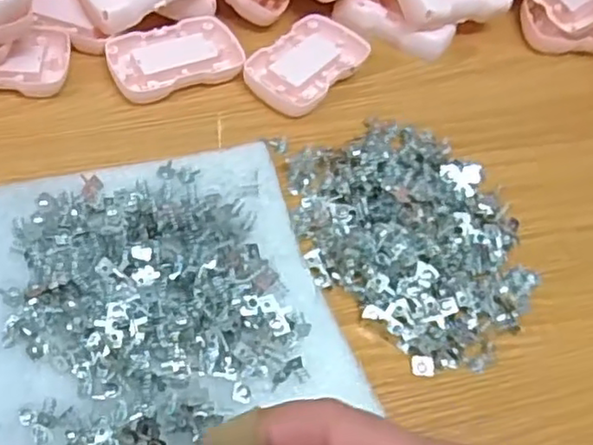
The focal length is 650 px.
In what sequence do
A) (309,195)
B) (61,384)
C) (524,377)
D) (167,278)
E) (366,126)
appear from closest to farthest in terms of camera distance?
(61,384) → (167,278) → (524,377) → (309,195) → (366,126)

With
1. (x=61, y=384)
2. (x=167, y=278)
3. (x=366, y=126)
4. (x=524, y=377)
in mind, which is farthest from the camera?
(x=366, y=126)

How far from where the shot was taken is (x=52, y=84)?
403mm

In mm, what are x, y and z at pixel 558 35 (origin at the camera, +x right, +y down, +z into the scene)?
(190, -139, 525)

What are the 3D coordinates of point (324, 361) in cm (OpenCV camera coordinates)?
(1.2, 6.8, 33.1)

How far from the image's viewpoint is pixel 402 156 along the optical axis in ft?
1.380

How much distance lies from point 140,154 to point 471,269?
0.665 feet

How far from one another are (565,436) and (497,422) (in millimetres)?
31

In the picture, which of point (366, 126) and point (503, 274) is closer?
point (503, 274)

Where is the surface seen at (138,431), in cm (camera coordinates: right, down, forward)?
(-7.1, 9.4, 28.6)

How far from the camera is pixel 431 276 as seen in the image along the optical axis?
0.370m

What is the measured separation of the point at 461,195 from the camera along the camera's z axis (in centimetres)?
40.8

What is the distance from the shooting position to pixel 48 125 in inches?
15.34

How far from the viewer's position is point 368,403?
0.328 m

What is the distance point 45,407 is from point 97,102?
20.5 centimetres

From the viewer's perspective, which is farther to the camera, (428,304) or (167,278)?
(428,304)

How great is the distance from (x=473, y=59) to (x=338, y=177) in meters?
0.181

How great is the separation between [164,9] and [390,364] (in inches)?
10.97

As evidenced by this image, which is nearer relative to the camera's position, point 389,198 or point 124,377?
point 124,377

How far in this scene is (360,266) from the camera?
37.0 cm

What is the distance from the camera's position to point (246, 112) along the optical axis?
430 mm

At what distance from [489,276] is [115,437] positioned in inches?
8.70

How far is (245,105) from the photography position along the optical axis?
0.433 meters
